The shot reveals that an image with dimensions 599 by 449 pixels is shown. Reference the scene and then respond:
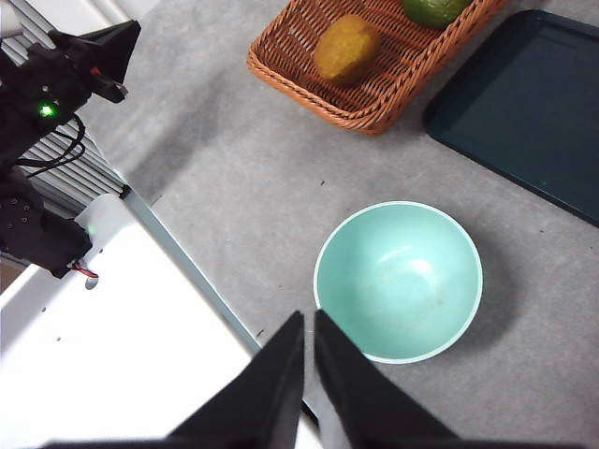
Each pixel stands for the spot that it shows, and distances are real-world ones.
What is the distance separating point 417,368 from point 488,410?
0.054m

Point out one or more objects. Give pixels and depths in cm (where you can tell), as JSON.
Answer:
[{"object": "yellow-brown fruit", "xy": [347, 49], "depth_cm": 41.7}, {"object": "bowl", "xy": [399, 281], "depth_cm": 35.8}, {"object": "green fruit", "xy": [434, 8]}, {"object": "basket", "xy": [374, 66], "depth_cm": 45.4}, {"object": "plate", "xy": [524, 104], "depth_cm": 37.8}]

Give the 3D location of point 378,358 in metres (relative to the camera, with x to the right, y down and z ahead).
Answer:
(0.052, 0.098, 0.307)

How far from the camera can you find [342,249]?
0.353 metres

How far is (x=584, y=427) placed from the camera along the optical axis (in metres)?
0.271

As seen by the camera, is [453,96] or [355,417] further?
[453,96]

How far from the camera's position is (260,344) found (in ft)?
1.247

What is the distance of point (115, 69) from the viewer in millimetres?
420

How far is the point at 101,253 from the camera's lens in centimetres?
50.1

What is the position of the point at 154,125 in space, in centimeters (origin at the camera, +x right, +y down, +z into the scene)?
(-20.4, -13.1, 56.9)

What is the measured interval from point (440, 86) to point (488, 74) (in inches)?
1.74

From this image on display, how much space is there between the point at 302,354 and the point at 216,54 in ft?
1.845

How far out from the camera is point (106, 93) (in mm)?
411

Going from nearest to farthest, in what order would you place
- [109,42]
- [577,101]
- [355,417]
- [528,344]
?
1. [355,417]
2. [528,344]
3. [577,101]
4. [109,42]

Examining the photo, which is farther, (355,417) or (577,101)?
(577,101)

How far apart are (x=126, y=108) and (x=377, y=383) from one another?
2.058 feet

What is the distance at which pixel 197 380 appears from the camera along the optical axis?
38.7 cm

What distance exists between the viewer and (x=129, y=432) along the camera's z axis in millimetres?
389
